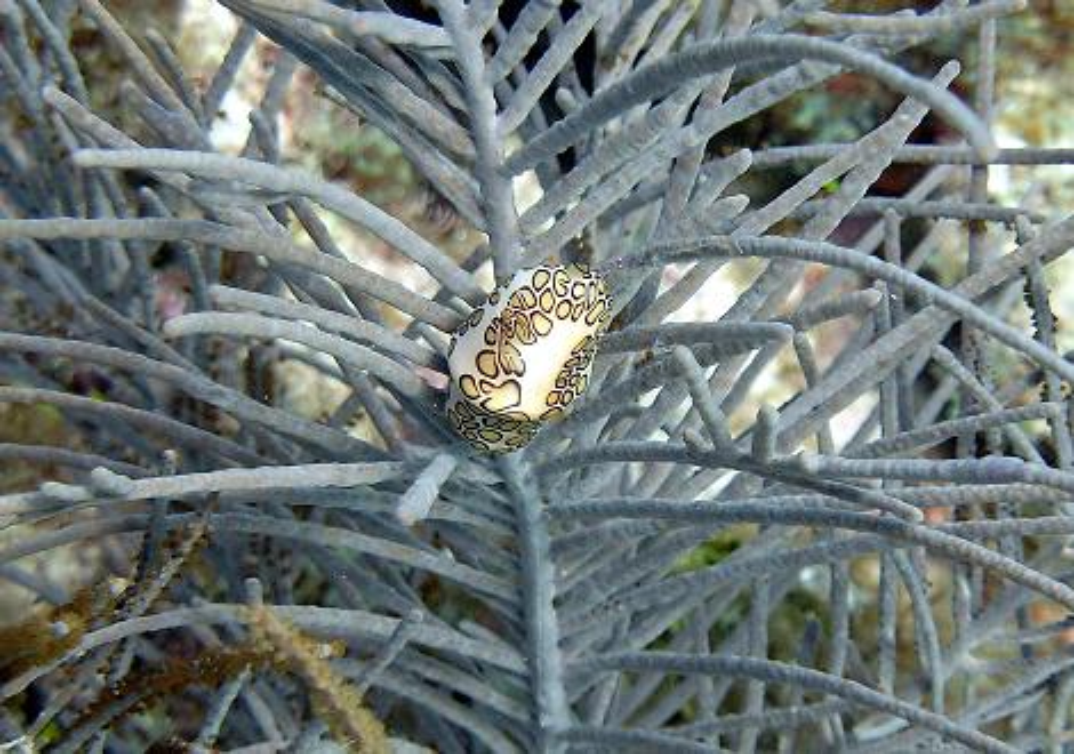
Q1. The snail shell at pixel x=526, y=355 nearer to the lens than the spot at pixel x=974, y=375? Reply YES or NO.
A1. YES

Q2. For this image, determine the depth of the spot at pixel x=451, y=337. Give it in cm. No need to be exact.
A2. Close to 21 cm.

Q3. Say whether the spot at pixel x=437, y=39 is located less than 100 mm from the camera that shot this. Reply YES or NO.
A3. NO

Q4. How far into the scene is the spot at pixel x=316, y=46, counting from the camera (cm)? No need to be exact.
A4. 19 cm.

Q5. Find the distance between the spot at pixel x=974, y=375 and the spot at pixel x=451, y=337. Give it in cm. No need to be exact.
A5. approx 9 cm

